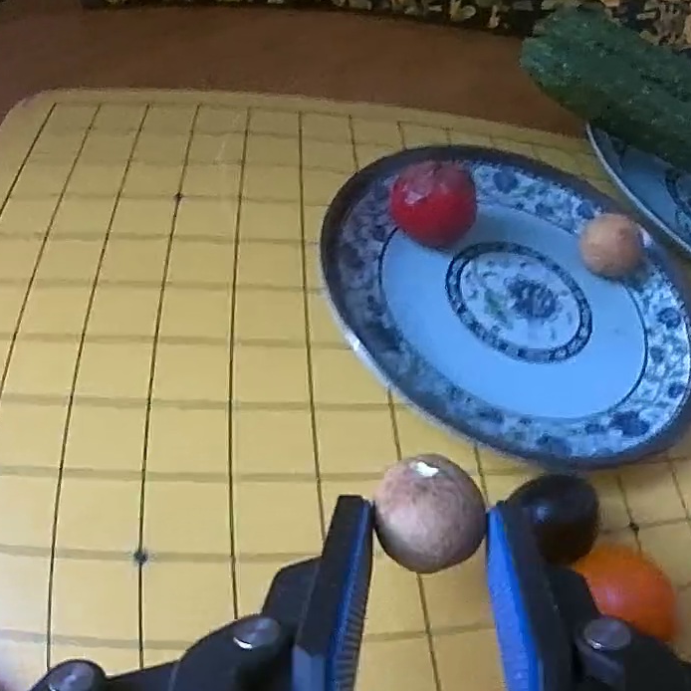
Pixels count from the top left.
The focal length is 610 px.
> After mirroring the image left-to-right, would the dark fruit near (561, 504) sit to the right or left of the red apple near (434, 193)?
Left.
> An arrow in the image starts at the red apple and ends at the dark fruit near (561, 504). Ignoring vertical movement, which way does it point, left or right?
Right.
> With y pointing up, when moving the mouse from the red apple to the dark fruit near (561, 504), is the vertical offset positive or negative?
Negative.
